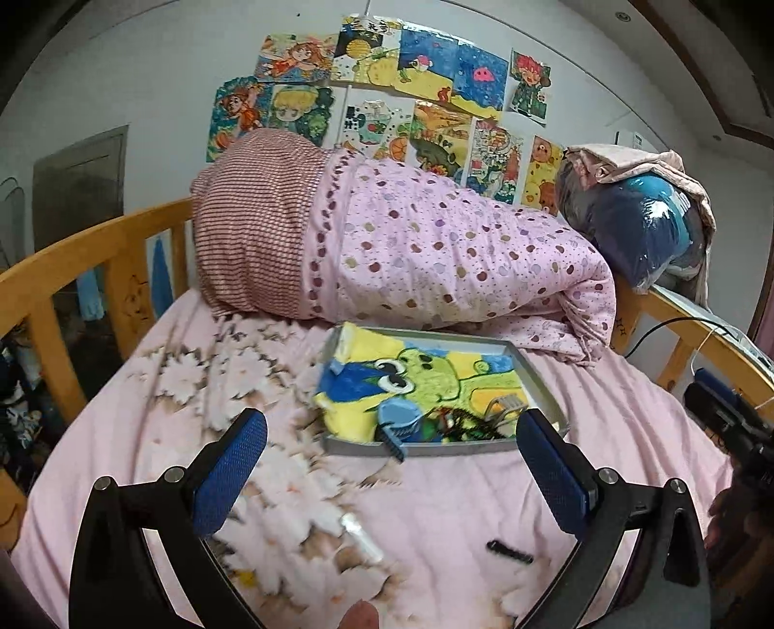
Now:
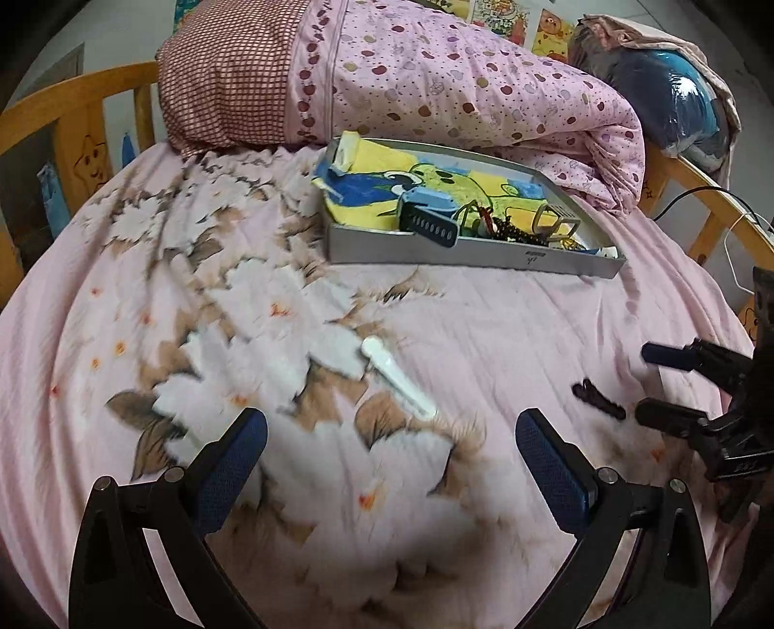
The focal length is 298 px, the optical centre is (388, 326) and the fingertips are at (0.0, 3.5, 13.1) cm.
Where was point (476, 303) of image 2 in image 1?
[423, 490]
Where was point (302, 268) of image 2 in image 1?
[308, 459]
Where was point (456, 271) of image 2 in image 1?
[415, 462]
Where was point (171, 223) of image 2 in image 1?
[212, 401]
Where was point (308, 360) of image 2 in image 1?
[310, 523]
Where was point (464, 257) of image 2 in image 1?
[420, 453]
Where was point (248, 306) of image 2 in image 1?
[272, 482]
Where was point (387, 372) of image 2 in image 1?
[355, 534]
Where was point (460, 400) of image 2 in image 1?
[398, 554]
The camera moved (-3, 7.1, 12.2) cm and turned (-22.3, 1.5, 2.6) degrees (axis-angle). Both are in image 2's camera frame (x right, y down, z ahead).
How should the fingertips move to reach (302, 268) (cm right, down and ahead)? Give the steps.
In image 1: (308, 459)
Lens distortion: too large to triangulate
Depth ≈ 21.2 cm
Right of the camera ≈ -6.4 cm
Down from the camera ≈ -4.3 cm
Offset = (right, down, depth) - fingertips = (-6.4, -4.3, 21.2) - (0.0, 3.5, 13.1) = (-6.4, -7.8, 8.1) cm
Is that point where the fingertips would close? no
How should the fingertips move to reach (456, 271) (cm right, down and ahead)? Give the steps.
In image 1: (415, 462)
Lens distortion: too large to triangulate
Depth ≈ 23.8 cm
Right of the camera ≈ 5.6 cm
Down from the camera ≈ -4.5 cm
Offset = (right, down, depth) - fingertips = (5.6, -4.5, 23.8) - (0.0, 3.5, 13.1) = (5.6, -8.0, 10.7) cm
Is that point where the fingertips would close? no
